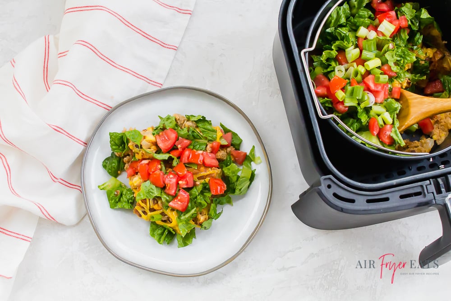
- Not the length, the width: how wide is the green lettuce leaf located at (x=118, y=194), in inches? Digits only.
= 1.2
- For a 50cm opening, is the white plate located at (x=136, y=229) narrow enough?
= Yes
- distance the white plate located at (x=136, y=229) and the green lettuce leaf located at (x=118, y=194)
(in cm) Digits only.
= 4.7
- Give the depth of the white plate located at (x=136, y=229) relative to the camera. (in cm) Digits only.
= 60.4
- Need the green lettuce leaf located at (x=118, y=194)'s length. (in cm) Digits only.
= 4.4
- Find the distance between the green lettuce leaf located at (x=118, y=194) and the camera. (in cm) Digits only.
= 59.3
